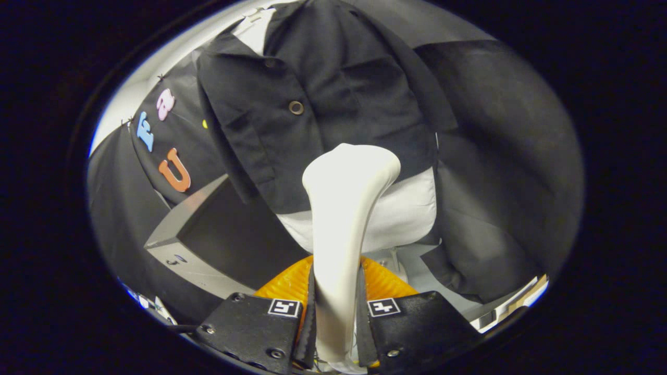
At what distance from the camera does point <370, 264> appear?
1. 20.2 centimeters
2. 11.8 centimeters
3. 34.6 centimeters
2. 11.8 centimeters
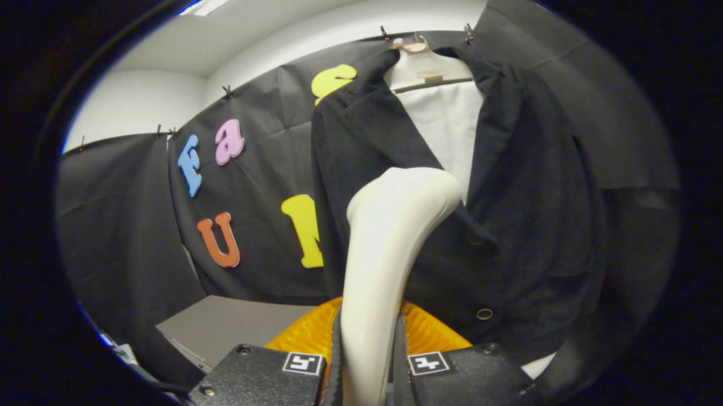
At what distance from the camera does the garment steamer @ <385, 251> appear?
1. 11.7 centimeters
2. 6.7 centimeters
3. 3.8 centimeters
1. 11.7 centimeters
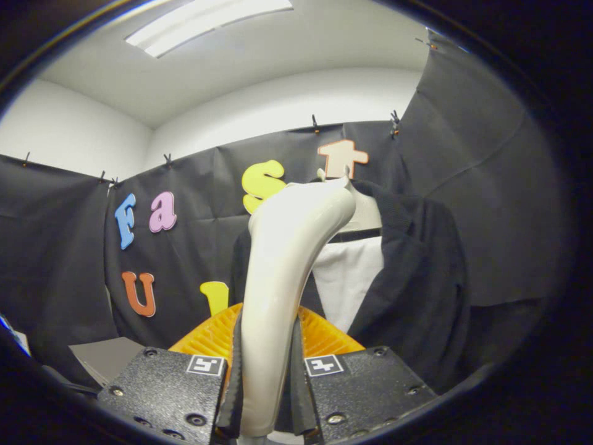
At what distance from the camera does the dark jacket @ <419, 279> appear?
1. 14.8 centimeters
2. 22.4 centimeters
2. 22.4 centimeters
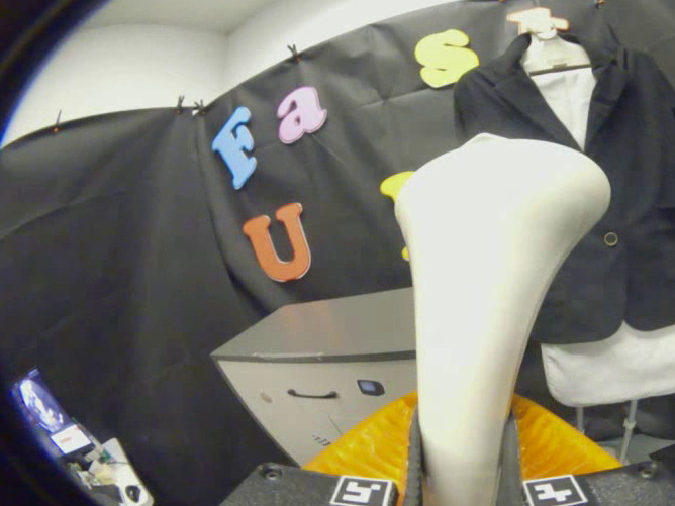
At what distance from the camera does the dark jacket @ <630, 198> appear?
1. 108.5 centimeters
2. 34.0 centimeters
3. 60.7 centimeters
2. 34.0 centimeters
